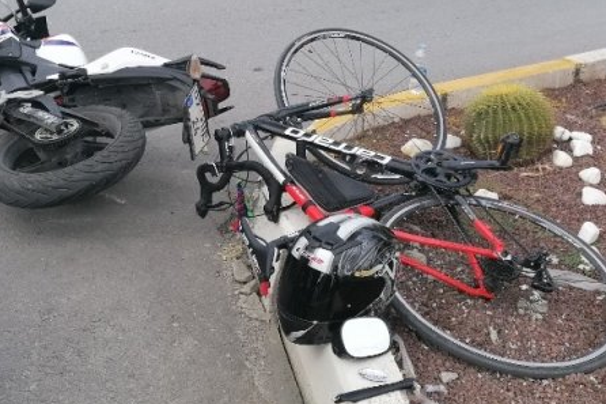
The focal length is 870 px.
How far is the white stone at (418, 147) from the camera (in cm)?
445.7
